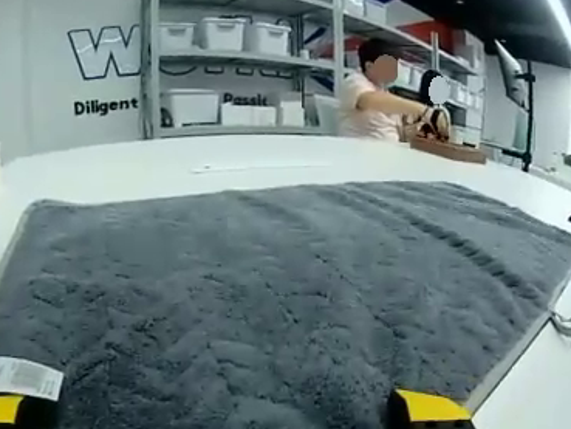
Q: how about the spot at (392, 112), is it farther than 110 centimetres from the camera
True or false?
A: True.
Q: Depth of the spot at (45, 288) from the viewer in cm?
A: Roughly 15 centimetres.
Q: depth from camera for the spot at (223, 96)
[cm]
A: Roughly 283 centimetres.
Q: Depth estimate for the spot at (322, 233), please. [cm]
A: Roughly 28 centimetres.
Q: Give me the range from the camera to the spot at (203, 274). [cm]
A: Roughly 19 centimetres.
